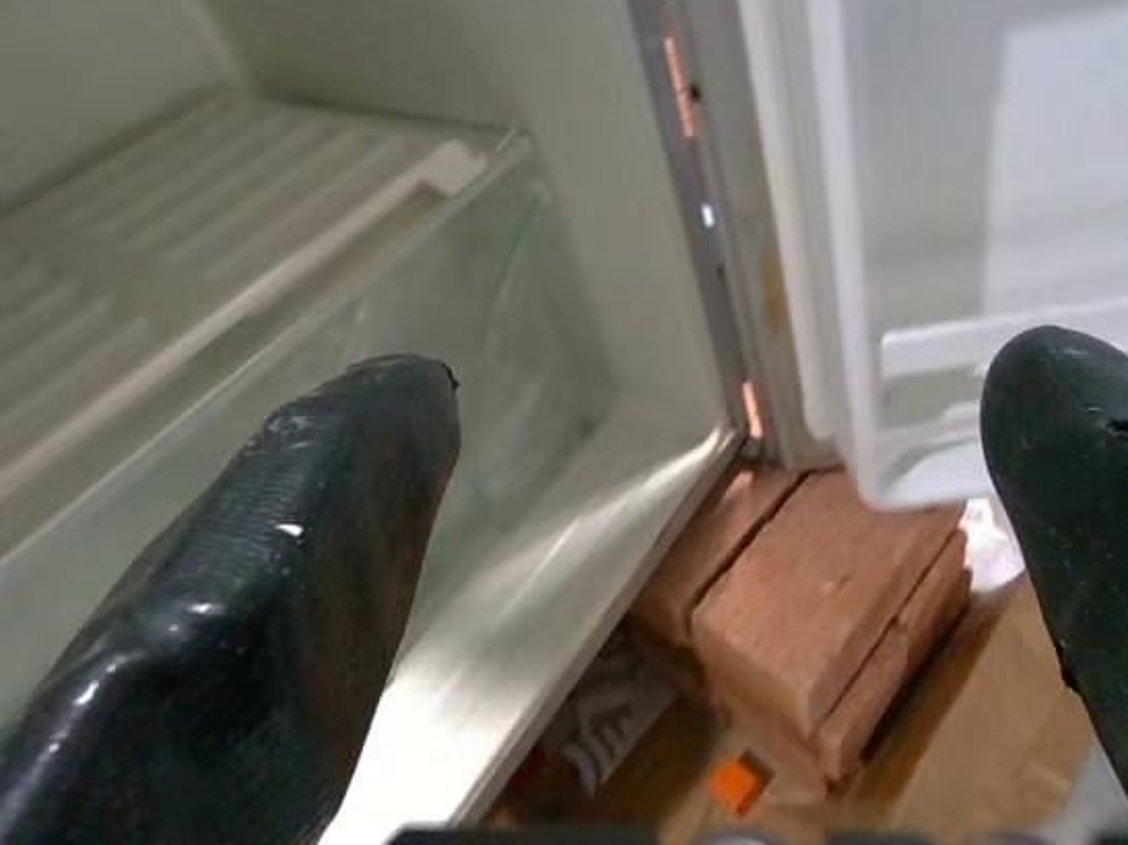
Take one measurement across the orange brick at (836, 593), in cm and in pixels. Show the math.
Actual size ~ 10.7 cm
Endpoints: (755, 538), (886, 627)
Size in pixels = sqrt((886 - 755)**2 + (627 - 538)**2) = 158 px
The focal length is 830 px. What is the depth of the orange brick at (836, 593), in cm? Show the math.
Depth = focal length * actual size / size in pixels = 830 * 10.7 / 158 = 56.2 cm
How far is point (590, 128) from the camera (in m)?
0.447
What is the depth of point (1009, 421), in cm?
9.3
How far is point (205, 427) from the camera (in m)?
0.363
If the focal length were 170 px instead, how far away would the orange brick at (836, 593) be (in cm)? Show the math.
Depth = focal length * actual size / size in pixels = 170 * 10.7 / 158 = 11.5 cm
